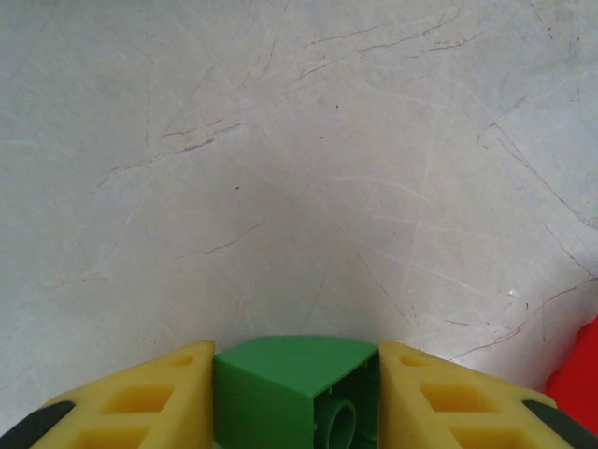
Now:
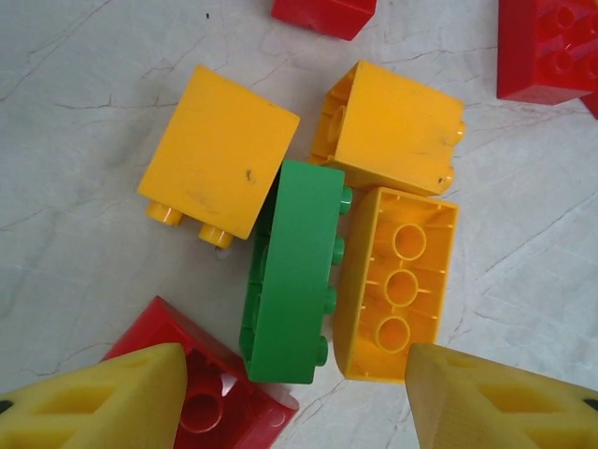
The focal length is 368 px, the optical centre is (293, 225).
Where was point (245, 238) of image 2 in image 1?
moved
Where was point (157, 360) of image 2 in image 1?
on the gripper
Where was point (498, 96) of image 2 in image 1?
out of view
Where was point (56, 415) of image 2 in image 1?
on the gripper
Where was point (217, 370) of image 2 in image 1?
moved
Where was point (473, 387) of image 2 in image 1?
on the gripper
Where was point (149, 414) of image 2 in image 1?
on the gripper
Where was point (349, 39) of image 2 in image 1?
out of view
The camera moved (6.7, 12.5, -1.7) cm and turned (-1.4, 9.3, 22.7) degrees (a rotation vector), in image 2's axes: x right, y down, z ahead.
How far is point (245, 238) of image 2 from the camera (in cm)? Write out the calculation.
Same point in image 1: it moved, so can't triangulate
Estimated depth ≈ 10.2 cm
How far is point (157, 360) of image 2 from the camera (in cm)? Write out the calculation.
Same point in image 1: it moves with the camera, so can't triangulate
Estimated depth ≈ 7.9 cm
